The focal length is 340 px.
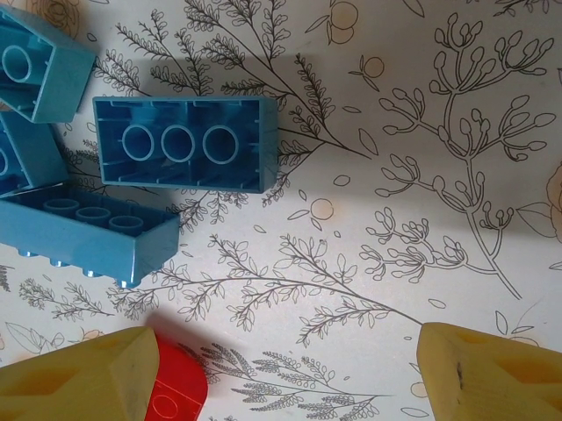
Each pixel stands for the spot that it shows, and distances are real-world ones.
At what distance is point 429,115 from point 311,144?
0.141 feet

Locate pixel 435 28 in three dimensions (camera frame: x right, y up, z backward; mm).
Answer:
(50, 60, -112)

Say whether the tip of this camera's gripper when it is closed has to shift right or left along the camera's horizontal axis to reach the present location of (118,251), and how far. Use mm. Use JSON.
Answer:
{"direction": "left", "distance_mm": 62}

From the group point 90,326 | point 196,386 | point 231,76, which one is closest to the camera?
point 231,76

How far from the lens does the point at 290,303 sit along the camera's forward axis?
0.150 metres

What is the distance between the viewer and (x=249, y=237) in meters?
0.147

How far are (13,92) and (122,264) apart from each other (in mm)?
82

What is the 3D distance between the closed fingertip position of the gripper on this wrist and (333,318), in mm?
59

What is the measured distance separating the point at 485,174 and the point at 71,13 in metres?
0.174

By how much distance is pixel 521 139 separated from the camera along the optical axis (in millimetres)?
114

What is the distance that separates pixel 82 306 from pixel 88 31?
134 millimetres

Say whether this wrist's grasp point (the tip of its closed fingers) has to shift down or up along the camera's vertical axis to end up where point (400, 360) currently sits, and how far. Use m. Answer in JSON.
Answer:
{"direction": "down", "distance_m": 0.029}

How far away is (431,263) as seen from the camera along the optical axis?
0.132 metres

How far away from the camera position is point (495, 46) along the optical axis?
109mm

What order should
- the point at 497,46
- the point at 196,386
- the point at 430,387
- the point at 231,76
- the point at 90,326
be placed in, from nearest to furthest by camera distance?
the point at 430,387 < the point at 497,46 < the point at 231,76 < the point at 196,386 < the point at 90,326

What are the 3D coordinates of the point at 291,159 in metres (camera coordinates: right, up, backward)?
(0.003, 0.020, -0.134)

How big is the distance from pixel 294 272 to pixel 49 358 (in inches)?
3.62

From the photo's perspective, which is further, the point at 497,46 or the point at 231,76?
the point at 231,76

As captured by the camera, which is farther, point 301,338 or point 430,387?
point 301,338

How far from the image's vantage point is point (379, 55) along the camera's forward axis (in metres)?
0.118

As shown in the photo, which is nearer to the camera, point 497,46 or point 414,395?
point 497,46

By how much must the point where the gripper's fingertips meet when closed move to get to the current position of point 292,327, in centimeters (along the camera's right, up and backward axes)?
(0.3, -1.7, -6.0)

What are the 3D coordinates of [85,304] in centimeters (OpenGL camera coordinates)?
(-10.4, -5.0, -17.9)

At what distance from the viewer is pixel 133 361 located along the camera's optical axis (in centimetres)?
8.1

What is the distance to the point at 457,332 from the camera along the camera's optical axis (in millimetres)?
82

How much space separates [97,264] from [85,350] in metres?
0.060

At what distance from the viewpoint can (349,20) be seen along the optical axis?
0.117 m
